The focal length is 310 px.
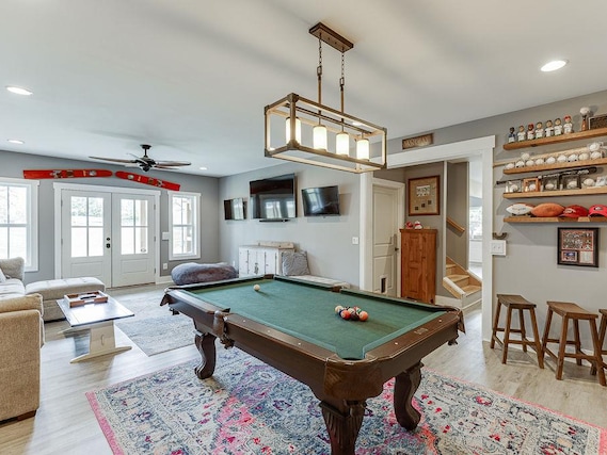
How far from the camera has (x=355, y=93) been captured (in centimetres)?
293

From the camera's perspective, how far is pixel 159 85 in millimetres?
2895

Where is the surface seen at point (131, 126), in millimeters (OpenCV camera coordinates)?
(-2190, -1296, 4116)

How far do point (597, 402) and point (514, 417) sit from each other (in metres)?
0.74

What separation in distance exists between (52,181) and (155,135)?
2976 mm

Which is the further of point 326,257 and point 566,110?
point 326,257

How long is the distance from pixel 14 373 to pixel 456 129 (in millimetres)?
4664

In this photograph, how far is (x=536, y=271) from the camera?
316 centimetres

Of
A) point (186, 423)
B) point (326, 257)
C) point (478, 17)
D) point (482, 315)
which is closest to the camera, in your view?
point (478, 17)

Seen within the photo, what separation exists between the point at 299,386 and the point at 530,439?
1.62m

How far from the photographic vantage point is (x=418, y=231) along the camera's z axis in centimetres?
510

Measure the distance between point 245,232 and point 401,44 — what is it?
19.1 feet

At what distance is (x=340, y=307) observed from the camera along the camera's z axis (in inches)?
84.1

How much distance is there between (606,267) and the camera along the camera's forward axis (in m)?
2.75

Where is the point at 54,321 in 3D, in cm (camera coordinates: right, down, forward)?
(-340, 129, 446)

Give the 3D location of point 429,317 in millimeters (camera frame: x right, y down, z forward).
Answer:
(814, 578, 1996)

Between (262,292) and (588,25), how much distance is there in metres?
2.95

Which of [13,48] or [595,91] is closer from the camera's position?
[13,48]

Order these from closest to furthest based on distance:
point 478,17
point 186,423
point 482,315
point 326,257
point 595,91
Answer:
point 478,17
point 186,423
point 595,91
point 482,315
point 326,257

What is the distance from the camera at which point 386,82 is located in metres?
2.70

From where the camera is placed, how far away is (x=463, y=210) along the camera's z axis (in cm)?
560

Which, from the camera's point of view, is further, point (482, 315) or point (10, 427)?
point (482, 315)

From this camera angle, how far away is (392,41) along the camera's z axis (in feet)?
6.87
